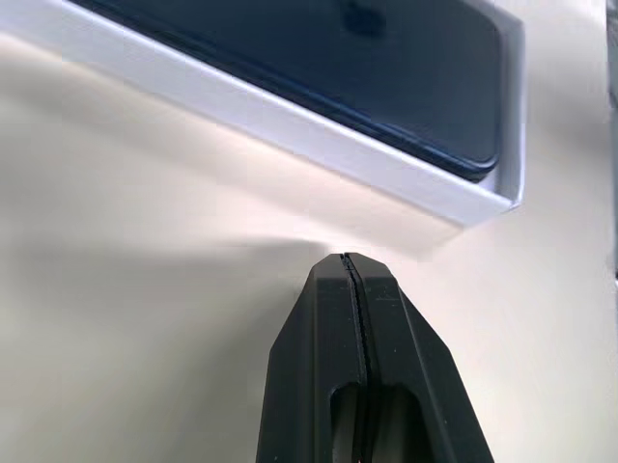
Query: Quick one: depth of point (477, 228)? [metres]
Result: 0.137 m, roughly.
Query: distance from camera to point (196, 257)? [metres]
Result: It's about 0.102 m away.
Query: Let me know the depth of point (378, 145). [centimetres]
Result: The depth is 11.7 cm.
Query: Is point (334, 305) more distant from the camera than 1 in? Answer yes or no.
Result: Yes.
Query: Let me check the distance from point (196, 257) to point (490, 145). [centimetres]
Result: Around 11.1 cm, point to point.
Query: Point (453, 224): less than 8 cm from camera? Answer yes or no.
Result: No.
